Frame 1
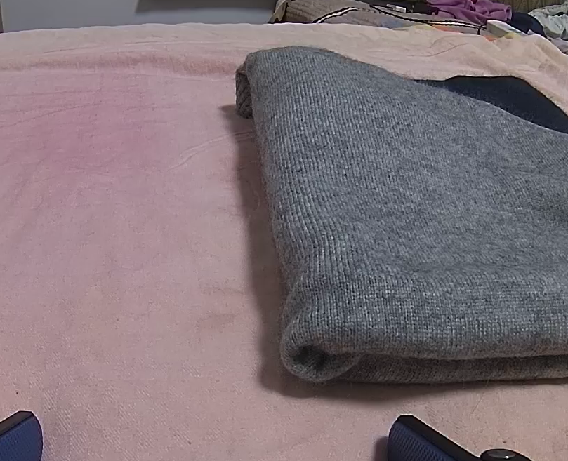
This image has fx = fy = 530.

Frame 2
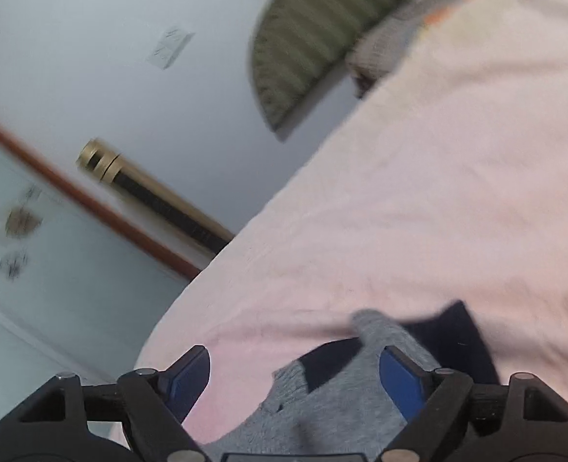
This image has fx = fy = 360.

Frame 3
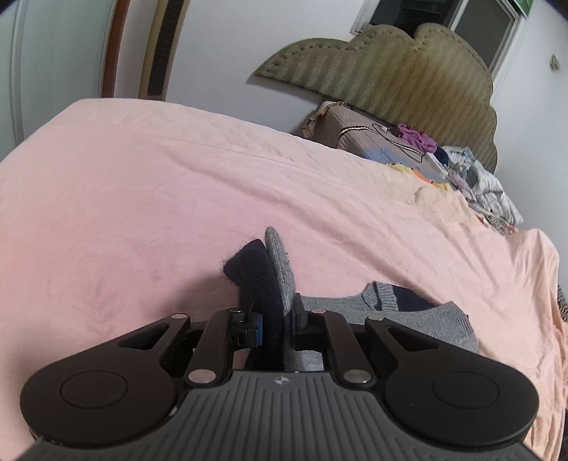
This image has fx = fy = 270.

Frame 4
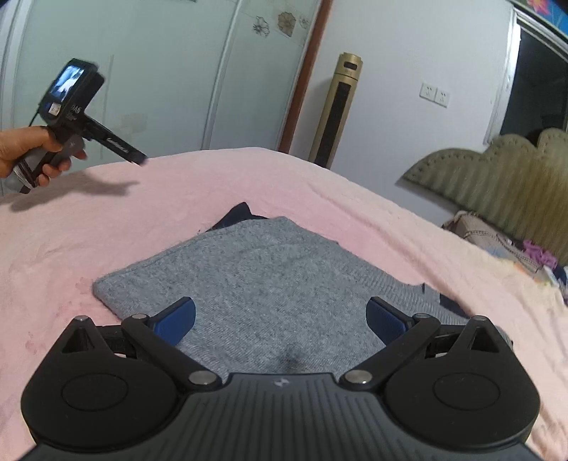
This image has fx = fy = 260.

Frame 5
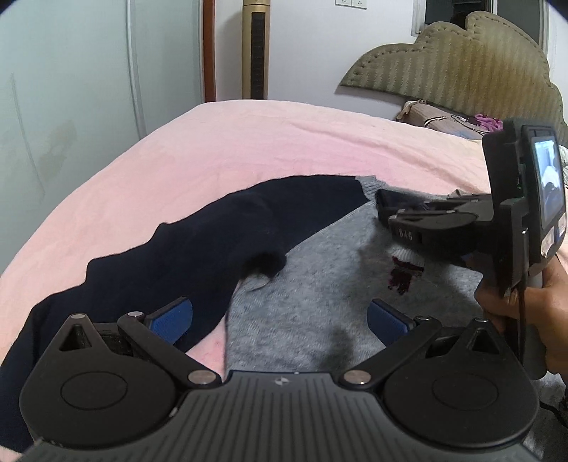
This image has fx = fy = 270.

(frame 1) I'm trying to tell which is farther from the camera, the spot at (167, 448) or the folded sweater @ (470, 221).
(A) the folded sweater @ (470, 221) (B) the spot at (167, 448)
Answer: (A)
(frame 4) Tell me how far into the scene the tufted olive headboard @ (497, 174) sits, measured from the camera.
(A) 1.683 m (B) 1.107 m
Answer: (B)
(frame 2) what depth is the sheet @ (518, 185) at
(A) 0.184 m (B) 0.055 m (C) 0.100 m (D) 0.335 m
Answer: (A)
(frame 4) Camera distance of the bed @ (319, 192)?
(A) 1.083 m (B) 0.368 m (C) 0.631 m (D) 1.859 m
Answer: (C)
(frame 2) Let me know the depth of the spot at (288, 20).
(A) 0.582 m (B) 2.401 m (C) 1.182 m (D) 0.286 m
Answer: (C)
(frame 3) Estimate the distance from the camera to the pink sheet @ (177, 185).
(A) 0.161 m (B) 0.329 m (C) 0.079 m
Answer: (B)
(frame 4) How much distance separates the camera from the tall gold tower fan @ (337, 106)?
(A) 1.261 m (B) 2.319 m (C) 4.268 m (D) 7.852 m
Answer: (A)
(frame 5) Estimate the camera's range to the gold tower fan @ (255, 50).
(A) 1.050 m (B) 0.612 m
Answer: (A)
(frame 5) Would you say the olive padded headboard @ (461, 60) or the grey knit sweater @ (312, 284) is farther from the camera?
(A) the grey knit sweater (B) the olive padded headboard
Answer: (B)
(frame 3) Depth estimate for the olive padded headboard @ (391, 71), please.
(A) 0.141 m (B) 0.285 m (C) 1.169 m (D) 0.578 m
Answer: (C)
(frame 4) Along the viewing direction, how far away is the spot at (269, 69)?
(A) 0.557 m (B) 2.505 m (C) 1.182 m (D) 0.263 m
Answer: (C)
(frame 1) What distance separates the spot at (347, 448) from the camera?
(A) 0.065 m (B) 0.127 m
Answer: (B)
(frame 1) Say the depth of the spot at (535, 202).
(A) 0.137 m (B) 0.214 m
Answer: (B)
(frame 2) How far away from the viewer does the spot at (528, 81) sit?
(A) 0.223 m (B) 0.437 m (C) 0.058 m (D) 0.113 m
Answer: (A)
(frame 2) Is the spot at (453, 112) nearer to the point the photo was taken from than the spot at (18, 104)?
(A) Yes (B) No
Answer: (A)
